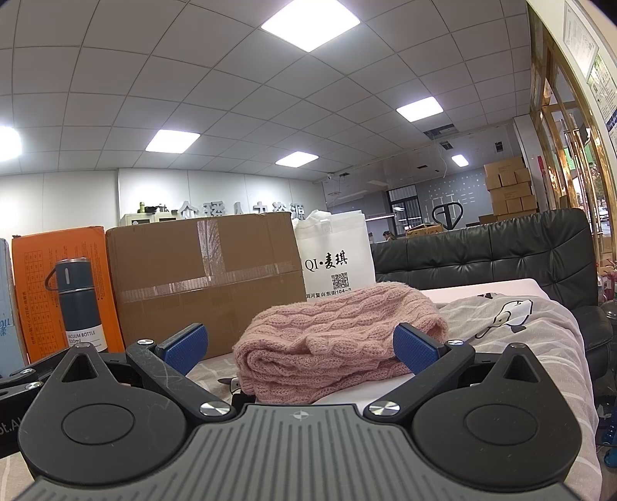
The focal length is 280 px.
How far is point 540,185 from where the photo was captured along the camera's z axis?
317.0cm

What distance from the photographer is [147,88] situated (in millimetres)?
2013

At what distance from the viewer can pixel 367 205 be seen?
5663mm

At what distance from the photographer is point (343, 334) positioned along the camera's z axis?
26.0cm

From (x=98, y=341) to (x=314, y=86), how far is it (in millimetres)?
3025

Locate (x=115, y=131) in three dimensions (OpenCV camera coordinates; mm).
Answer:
(-2098, -1382, 2525)

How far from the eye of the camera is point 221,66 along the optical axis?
203.4 centimetres

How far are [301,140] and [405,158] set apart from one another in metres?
2.330

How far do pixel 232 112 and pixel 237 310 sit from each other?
2.976 metres

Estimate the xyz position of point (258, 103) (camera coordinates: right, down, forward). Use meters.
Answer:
(-0.480, -1.662, 2.833)

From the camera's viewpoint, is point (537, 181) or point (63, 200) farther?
point (537, 181)

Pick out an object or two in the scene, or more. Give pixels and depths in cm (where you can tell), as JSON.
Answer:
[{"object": "folded pink cable-knit sweater", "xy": [332, 343]}, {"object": "black sofa", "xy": [482, 258], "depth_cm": 136.1}]

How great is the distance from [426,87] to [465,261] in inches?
96.08

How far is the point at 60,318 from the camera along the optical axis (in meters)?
0.348

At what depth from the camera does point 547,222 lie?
1065 mm

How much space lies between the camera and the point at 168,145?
3261mm

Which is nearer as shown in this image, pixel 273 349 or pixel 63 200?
pixel 273 349

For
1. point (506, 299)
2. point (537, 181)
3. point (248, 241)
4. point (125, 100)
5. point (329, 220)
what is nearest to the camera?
point (506, 299)
